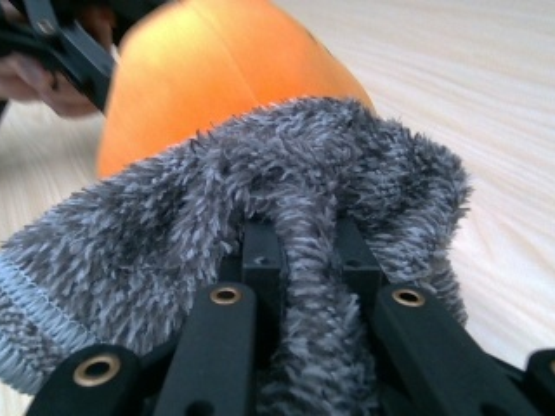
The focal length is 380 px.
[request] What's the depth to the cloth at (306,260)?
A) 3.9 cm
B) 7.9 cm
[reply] B) 7.9 cm
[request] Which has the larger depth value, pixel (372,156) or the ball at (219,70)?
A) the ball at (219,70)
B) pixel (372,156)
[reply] A) the ball at (219,70)
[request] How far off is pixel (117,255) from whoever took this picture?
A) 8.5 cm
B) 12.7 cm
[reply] A) 8.5 cm
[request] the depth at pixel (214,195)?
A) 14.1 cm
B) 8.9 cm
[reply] B) 8.9 cm
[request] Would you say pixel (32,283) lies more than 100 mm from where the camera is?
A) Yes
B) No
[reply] B) No
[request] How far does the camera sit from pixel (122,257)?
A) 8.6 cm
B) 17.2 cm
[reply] A) 8.6 cm
